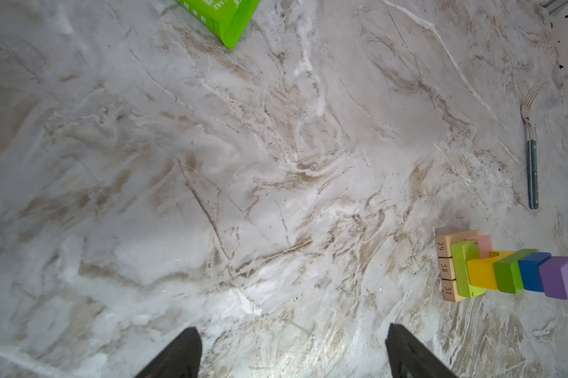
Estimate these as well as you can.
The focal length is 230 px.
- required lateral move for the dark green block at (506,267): Right.
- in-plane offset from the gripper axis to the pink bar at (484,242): Right: 24.3 cm and down: 7.4 cm.
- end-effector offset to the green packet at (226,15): Left: 5.9 cm, up: 14.3 cm and forward: 19.5 cm.
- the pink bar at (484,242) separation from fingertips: 31.0 cm.
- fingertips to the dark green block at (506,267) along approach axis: 12.1 cm.
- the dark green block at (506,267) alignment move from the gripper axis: Right: 22.0 cm and down: 6.5 cm.
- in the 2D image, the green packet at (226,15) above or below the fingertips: Above.
